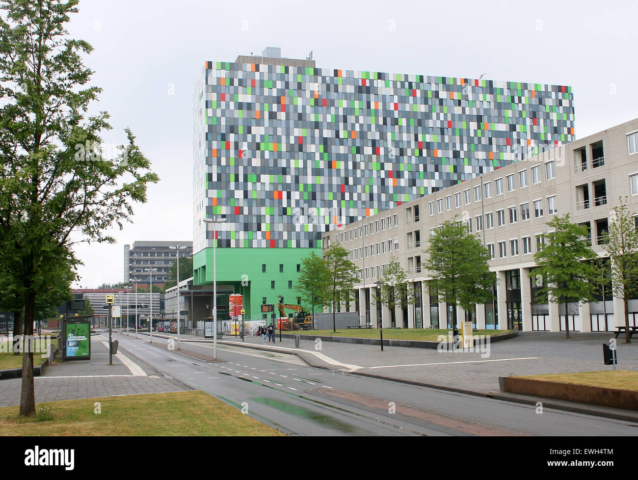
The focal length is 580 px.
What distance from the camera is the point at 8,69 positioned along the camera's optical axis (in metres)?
13.4

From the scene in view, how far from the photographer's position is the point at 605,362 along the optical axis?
59.4 ft

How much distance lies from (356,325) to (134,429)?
63.5 metres

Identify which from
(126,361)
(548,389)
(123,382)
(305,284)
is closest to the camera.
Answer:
(548,389)

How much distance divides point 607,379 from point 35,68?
16.6m

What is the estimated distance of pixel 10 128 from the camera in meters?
12.7

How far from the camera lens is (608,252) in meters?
37.7

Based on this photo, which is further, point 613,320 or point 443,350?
point 613,320

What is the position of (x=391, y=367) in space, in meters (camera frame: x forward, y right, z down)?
(26.94, 3.35, 5.92)

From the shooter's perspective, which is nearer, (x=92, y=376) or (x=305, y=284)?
(x=92, y=376)

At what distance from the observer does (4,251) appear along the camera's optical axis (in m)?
12.7

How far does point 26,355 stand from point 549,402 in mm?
12912

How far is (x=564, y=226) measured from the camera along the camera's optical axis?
42.9 metres

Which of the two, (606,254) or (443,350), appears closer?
(443,350)

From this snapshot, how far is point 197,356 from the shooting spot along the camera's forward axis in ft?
132

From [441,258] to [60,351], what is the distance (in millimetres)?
30253

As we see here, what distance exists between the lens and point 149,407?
1474 centimetres

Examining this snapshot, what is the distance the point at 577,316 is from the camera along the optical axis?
51.6 meters

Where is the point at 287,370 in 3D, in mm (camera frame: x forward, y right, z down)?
(28219, -1536, 6324)

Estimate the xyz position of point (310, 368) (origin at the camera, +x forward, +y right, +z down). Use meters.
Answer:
(29.50, -0.44, 6.51)

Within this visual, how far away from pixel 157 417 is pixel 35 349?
28.8 m

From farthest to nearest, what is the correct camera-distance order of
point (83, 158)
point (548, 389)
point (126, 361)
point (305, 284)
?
point (305, 284) > point (126, 361) > point (548, 389) > point (83, 158)

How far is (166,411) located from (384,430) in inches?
216
